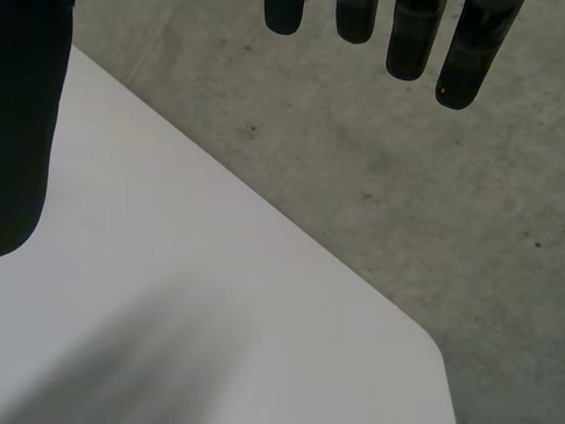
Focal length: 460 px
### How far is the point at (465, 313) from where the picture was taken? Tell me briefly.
It's about 28.5 inches away.

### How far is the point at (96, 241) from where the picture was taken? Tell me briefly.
It's about 16.4 inches away.

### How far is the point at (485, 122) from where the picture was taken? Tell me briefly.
It's about 25.3 inches away.

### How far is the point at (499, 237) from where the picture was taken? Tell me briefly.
It's about 26.8 inches away.

